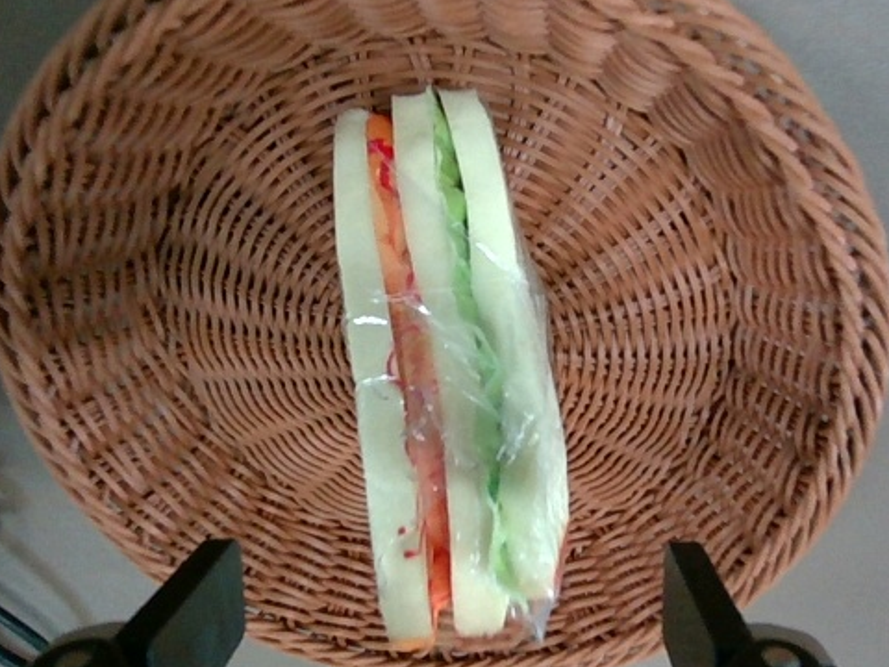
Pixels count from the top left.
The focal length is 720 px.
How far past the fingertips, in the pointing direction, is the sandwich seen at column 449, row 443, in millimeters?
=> The approach depth from the fingertips to the sandwich seen at column 449, row 443 is about 23 mm.
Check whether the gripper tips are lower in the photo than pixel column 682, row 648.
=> No.
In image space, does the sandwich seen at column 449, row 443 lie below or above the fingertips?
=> In the picture, the sandwich seen at column 449, row 443 is above the fingertips.
